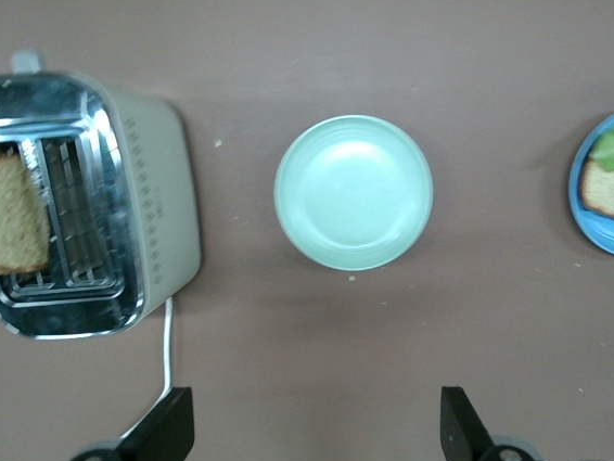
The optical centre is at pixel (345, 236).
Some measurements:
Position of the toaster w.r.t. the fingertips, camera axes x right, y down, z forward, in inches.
-8.2, -5.5, 8.2
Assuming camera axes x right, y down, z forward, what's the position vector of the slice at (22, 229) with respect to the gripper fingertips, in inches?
-11.3, -2.7, 8.7
